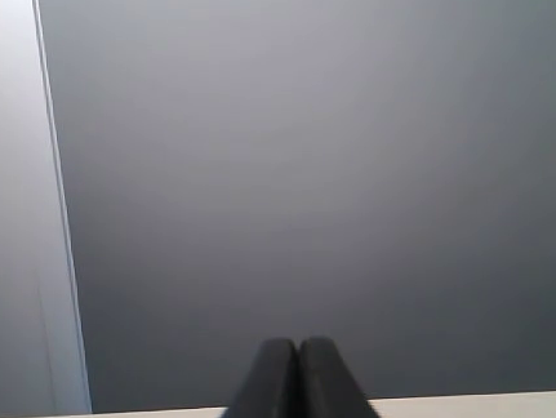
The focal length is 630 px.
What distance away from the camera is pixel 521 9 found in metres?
0.655

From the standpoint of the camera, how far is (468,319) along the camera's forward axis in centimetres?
72.4

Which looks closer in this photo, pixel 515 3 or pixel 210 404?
pixel 515 3

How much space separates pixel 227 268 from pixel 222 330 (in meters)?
0.075

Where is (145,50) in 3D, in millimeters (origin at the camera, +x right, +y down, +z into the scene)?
(-137, -163, 663)

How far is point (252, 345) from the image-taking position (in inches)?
28.90

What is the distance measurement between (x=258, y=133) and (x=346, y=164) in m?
0.100

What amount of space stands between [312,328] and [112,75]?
353 mm

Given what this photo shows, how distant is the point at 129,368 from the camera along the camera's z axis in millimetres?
744

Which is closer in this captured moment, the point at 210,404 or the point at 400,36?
the point at 400,36

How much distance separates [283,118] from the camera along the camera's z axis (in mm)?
678

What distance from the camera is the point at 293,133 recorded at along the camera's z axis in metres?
0.682

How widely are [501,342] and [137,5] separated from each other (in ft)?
1.780

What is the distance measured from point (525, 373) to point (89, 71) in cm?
59.1

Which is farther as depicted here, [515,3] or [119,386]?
[119,386]

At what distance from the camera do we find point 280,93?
672 millimetres

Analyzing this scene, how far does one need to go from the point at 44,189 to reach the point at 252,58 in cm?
26.5

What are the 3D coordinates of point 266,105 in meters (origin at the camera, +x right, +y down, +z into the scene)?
(-0.012, -0.110, 0.674)

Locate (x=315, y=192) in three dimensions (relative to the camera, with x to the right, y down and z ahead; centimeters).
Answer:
(4.1, -1.8, 69.5)

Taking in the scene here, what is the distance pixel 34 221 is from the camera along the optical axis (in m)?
0.708

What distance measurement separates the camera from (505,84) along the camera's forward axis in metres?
0.671
